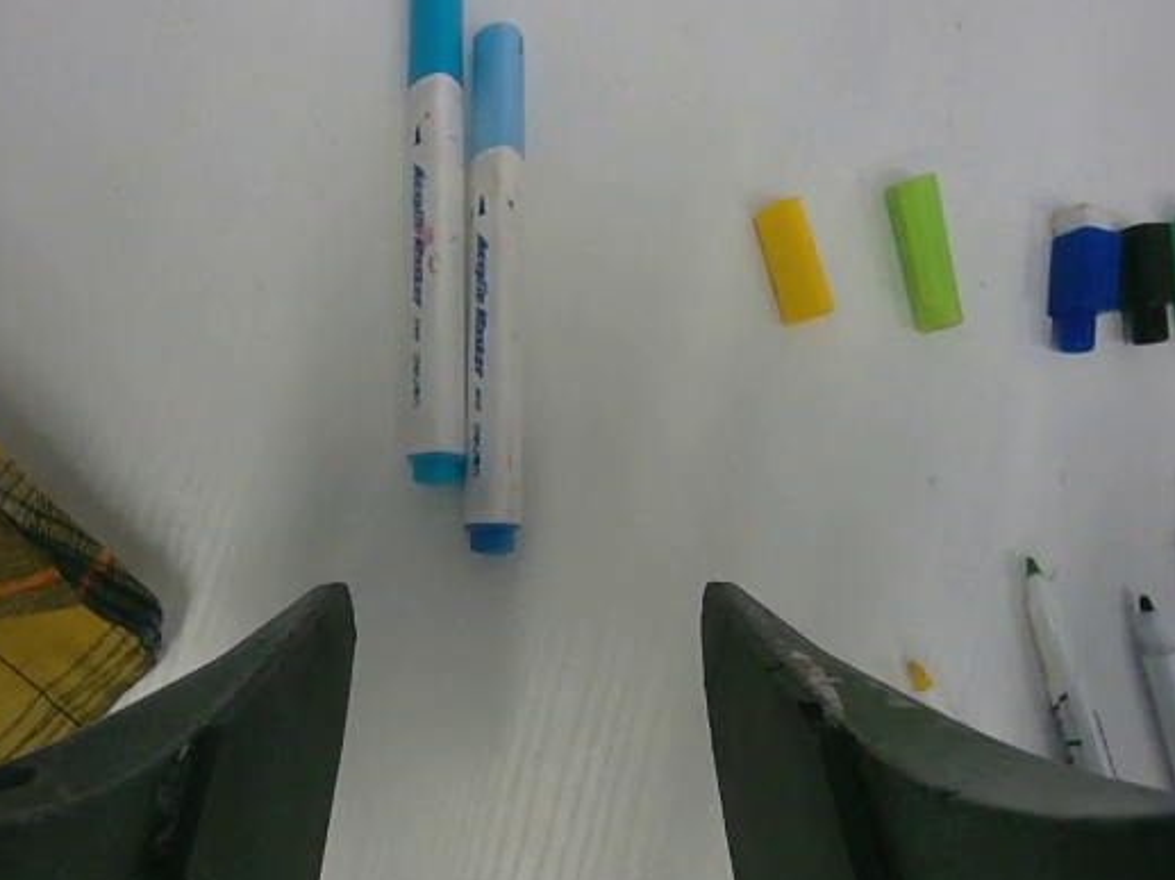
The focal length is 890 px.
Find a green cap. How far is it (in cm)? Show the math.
Pixel: (917, 208)
Edge pixels: (909, 179), (939, 329)
Apparent size = √((939 − 909)² + (329 − 179)²) = 153 px
Physical size ≈ 4.0 cm
Distance = focal length × physical size / apparent size = 890 × 4.0 / 153 = 23.3 cm
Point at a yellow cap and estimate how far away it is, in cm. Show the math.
Pixel: (785, 235)
Edge pixels: (776, 202), (810, 320)
Apparent size = √((810 − 776)² + (320 − 202)²) = 123 px
Physical size ≈ 3.1 cm
Distance = focal length × physical size / apparent size = 890 × 3.1 / 123 = 22.4 cm
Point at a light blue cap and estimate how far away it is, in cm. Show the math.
Pixel: (496, 110)
Edge pixels: (497, 23), (497, 144)
Apparent size = 144 − 23 = 121 px
Physical size ≈ 2.8 cm
Distance = focal length × physical size / apparent size = 890 × 2.8 / 121 = 20.6 cm
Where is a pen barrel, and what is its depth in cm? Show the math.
Pixel: (437, 98)
Edge pixels: (435, 73), (435, 458)
Apparent size = 458 − 73 = 385 px
Physical size ≈ 8.7 cm
Distance = focal length × physical size / apparent size = 890 × 8.7 / 385 = 20.1 cm
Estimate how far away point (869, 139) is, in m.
0.238
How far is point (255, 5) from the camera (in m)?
0.200
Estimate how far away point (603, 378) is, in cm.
21.5
